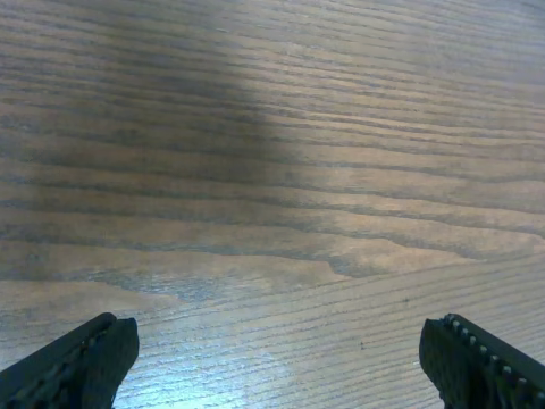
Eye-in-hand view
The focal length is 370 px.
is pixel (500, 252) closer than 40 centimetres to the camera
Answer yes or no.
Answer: Yes
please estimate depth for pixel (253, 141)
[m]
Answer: 0.192 metres
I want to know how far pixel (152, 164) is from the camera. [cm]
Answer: 17.1 centimetres
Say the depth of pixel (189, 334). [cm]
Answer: 16.7 centimetres
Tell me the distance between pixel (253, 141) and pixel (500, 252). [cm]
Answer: 18.6 centimetres
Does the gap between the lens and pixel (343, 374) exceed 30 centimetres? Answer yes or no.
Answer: No
